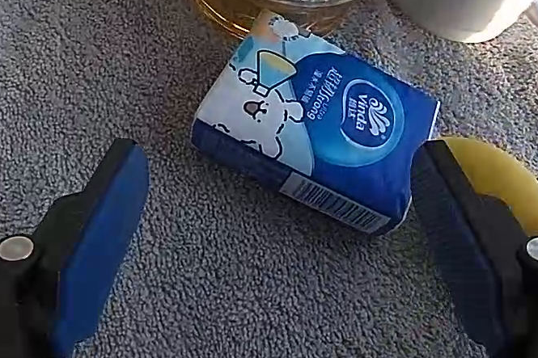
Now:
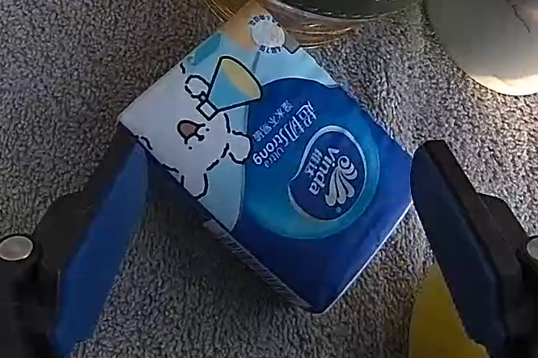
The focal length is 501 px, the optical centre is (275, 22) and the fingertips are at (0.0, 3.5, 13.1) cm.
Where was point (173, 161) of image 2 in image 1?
[249, 135]
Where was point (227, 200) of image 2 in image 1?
[300, 153]
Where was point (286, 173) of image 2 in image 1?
[336, 120]
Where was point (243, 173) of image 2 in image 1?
[305, 128]
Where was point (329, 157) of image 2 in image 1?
[362, 101]
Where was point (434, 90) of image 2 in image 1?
[417, 53]
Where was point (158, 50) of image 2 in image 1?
[197, 74]
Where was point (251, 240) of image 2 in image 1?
[328, 178]
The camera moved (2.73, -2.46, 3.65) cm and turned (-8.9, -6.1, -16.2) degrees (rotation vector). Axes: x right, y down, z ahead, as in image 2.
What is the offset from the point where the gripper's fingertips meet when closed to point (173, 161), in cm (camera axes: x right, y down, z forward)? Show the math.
Match in image 1: (249, 135)
Lens distortion: small
Corrected for the turn = (249, 135) rotated by (8.9, 6.1, 16.2) degrees = (283, 52)
Shift in x = 283 - 173 = 110 px
Pixels from centre = 283 - 275 = 8 px
Depth = (focal length * move right - pixels from centre * move ahead) / shift = (501 * 2.73 - 8 * 3.65) / 110 = (1367.73 - 29.2) / 110 = 1338.53 / 110 = 12.2 cm
Right of the camera: about -2.6 cm
Down from the camera: about 3.5 cm
Offset = (right, down, depth) - fingertips = (-2.6, 3.5, 12.2) - (0.0, 3.5, 13.1) = (-2.6, 0.0, -0.9) cm
If I closed now, would that point be between the fingertips? maybe
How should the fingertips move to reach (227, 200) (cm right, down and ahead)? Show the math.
Match in image 1: (300, 153)
Lens distortion: small
Corrected for the turn = (300, 153) rotated by (8.9, 6.1, 16.2) degrees = (326, 83)
Shift in y = 83 - 200 = -117 px
Pixels from centre = 83 - 22 = 61 px
Depth = (focal length * move down - pixels from centre * move ahead) / shift = (501 * (-2.46) - 61 * 3.65) / (-117) = (-1232.46 - 222.65) / (-117) = -1455.11 / (-117) = 12.4 cm
Right of the camera: about -1.3 cm
Down from the camera: about 4.6 cm
Offset = (right, down, depth) - fingertips = (-1.3, 4.6, 12.4) - (0.0, 3.5, 13.1) = (-1.3, 1.1, -0.7) cm
If I closed now, would that point be between the fingertips? yes
